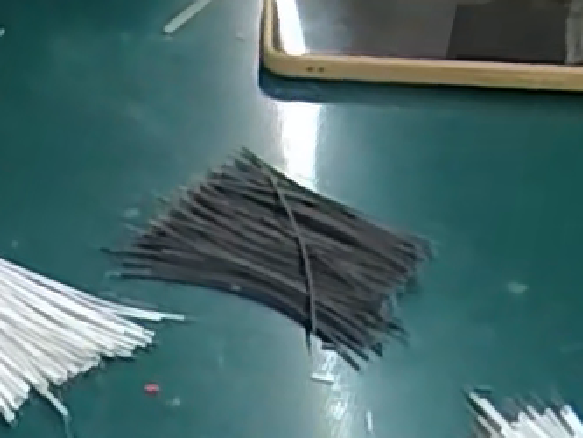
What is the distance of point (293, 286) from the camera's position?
1.113 ft

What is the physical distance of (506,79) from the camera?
45.4cm

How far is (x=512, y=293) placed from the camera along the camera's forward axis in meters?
0.356

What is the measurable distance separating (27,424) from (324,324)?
10.3 centimetres

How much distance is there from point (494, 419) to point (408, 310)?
5.0 centimetres

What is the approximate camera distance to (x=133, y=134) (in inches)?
16.49

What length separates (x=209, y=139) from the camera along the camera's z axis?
0.410 metres

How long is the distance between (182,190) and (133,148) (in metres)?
0.057

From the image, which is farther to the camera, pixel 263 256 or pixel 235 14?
pixel 235 14

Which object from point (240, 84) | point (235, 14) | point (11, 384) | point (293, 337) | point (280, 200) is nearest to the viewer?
point (11, 384)

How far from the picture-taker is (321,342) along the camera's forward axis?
32.6cm

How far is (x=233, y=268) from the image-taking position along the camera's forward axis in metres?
0.345

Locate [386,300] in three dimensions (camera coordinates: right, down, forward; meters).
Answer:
(0.031, 0.027, 0.339)

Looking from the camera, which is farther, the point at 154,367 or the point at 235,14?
the point at 235,14

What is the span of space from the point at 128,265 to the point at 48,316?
0.039m

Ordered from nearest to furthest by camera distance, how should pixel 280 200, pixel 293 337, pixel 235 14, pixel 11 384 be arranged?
pixel 11 384 < pixel 293 337 < pixel 280 200 < pixel 235 14

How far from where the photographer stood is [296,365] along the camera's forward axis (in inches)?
12.48

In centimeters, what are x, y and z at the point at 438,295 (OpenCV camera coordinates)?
(4.9, 2.6, 35.0)

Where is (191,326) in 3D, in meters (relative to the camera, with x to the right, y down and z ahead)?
(-0.033, 0.036, 0.327)

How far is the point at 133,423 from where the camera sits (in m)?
0.293

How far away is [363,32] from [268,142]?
0.142 meters

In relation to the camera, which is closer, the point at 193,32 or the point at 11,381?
the point at 11,381

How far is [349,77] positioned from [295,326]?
157mm
